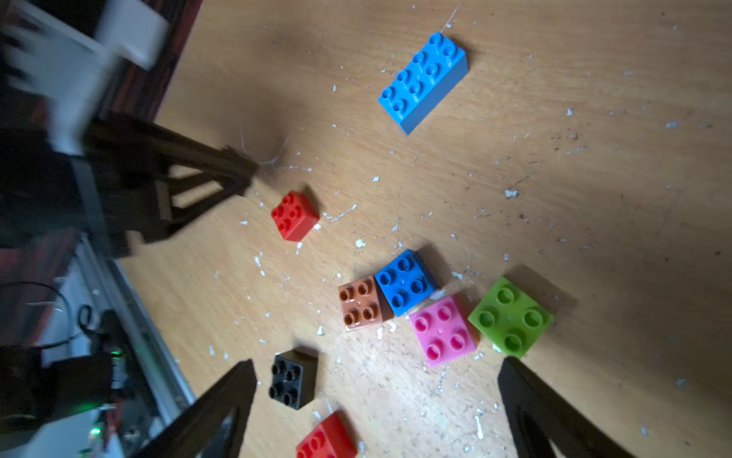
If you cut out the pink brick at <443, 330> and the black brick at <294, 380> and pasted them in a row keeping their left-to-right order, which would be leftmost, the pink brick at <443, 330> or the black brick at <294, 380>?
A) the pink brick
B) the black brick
B
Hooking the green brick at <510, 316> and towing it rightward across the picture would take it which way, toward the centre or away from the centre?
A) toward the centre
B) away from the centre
B
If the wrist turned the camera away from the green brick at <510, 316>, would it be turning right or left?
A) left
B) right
A
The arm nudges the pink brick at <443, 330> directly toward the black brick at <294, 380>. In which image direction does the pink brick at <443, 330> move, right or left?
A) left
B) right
A
